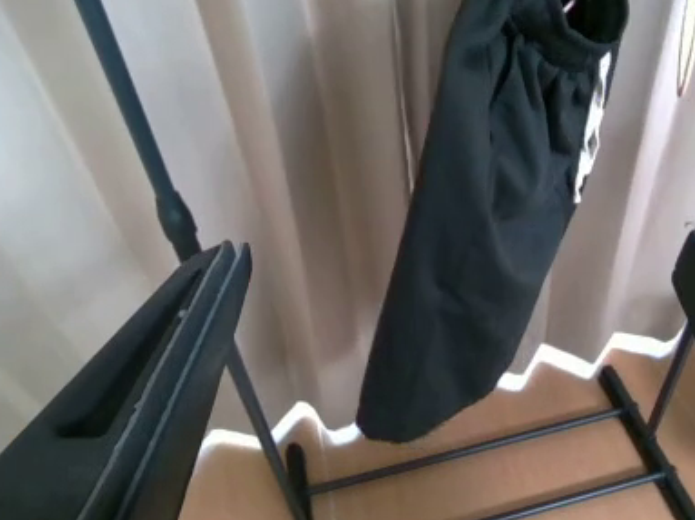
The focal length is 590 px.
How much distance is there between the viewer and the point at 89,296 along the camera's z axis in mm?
1056

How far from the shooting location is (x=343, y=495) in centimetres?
127.3

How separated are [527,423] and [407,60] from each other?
0.890m

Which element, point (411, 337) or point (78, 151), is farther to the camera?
point (78, 151)

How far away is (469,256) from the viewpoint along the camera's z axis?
526 millimetres

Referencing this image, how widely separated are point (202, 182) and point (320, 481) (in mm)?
725

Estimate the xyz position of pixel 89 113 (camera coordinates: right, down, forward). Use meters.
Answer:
(-0.339, -0.195, 0.844)

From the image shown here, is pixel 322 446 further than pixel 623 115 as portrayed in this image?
Yes

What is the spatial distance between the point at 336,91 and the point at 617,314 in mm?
897

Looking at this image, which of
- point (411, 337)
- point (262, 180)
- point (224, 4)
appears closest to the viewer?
point (411, 337)

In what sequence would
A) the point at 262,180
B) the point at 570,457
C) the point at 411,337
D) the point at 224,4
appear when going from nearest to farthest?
the point at 411,337 → the point at 224,4 → the point at 262,180 → the point at 570,457

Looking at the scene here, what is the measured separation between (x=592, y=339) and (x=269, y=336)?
0.748m

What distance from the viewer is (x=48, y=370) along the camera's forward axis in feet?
3.826

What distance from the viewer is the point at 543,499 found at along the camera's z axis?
1.190 meters

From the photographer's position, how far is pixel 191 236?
0.666 meters

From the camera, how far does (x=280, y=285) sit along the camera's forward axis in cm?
108.6

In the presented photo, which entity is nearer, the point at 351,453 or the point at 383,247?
the point at 383,247

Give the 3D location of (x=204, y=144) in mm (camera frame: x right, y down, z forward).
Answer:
(-202, -166, 891)

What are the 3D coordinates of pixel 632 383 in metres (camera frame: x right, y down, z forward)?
(0.683, 0.296, 1.361)

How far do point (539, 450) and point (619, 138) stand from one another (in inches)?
27.30

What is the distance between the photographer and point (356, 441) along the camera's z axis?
53.75 inches

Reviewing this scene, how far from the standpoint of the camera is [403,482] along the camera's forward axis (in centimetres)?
127.1

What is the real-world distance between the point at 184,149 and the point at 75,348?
479mm
